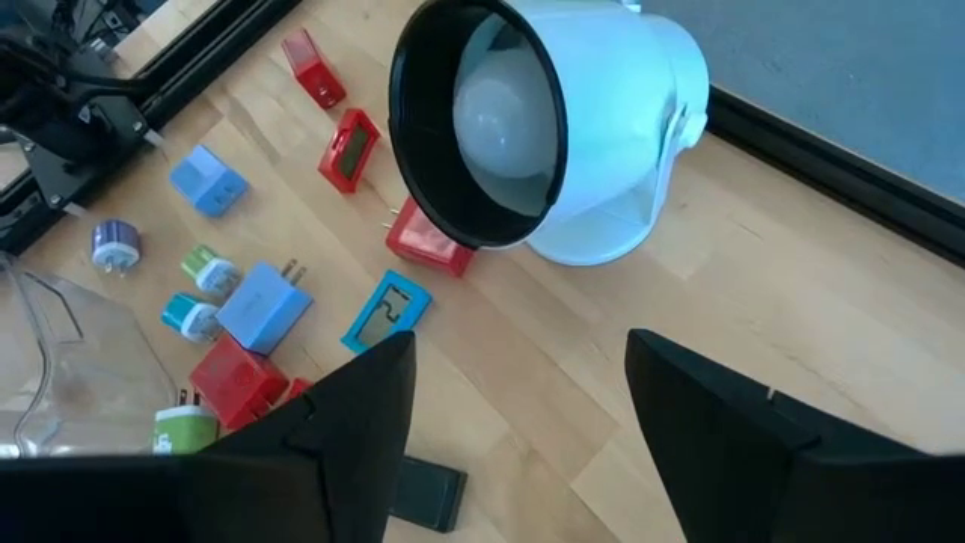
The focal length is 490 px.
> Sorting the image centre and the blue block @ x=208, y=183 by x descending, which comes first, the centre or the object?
The centre.
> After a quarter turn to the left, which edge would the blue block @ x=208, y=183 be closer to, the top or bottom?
Bottom.
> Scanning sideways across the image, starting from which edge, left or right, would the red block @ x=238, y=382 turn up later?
Right.
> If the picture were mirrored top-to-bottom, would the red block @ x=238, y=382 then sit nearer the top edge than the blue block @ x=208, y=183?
Yes.
